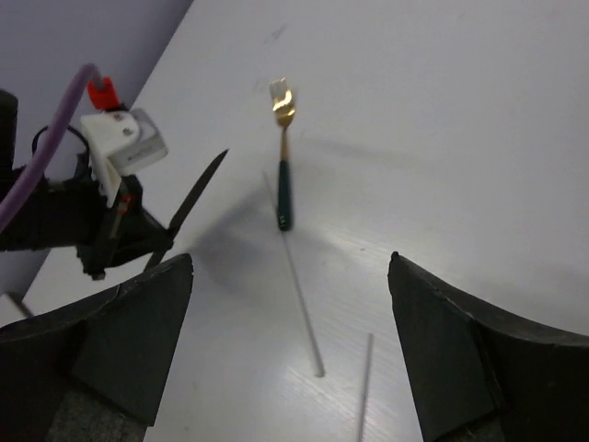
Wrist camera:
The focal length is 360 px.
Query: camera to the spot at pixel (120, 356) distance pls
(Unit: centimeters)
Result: 9.2 cm
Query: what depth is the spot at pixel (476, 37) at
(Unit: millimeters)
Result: 354 mm
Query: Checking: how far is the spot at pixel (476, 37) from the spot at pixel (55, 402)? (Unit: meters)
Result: 0.419 m
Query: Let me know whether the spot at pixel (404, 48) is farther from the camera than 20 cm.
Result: Yep
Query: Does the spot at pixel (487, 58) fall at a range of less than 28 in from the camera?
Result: Yep
